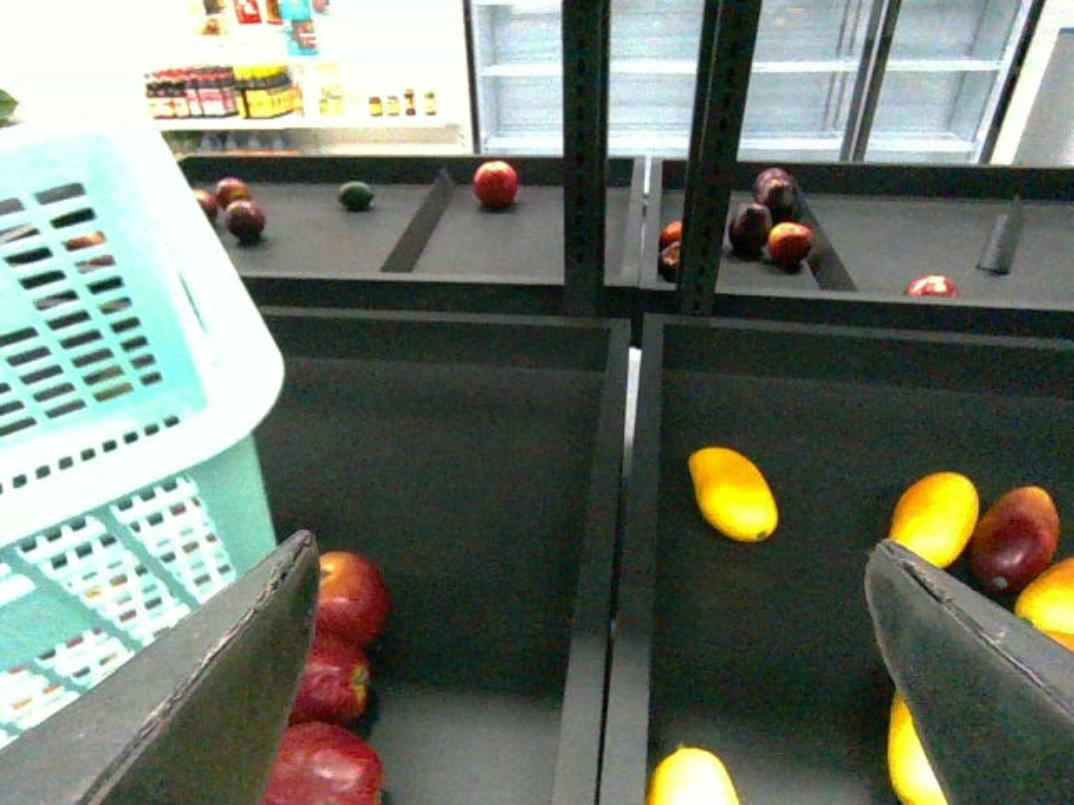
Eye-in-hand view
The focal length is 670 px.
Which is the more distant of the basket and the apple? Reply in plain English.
Between the basket and the apple, the one lying at greater depth is the apple.

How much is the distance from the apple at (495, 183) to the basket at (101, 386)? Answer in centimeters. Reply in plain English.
The estimated distance from the basket to the apple is 107.5 centimetres.

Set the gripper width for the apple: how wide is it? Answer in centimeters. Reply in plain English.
The apple has a width of 9.8 centimetres.

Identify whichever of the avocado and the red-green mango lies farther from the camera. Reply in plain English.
Of the avocado and the red-green mango, the camera is farther from the avocado.

